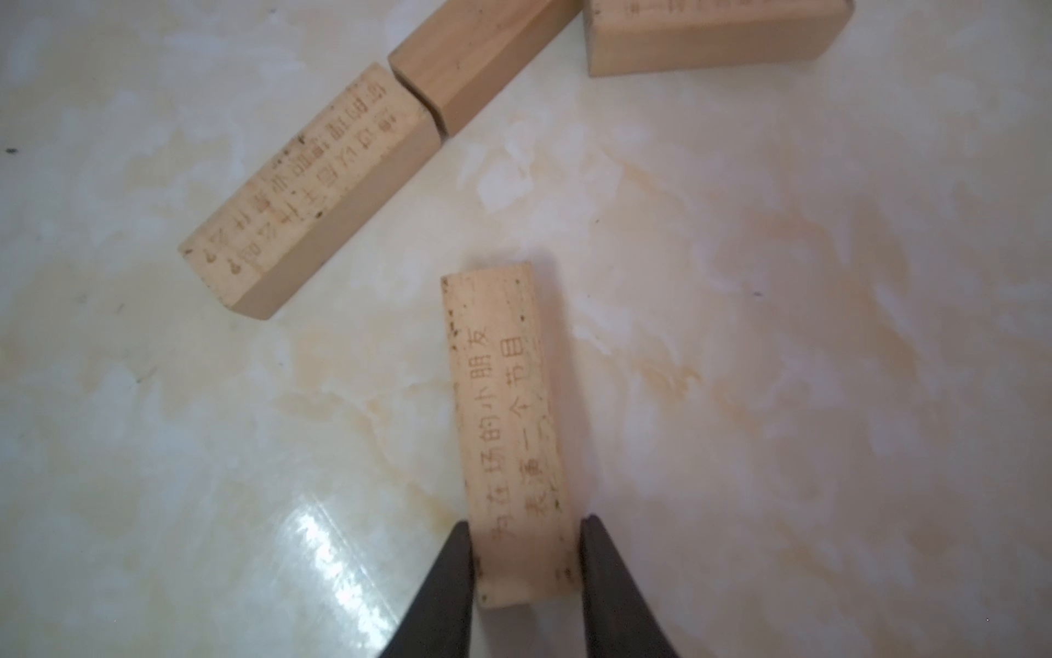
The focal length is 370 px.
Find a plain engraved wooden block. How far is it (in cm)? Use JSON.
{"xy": [323, 186], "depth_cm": 10.4}
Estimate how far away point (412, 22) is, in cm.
12.8
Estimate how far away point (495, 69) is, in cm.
11.3
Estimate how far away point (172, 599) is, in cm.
10.0
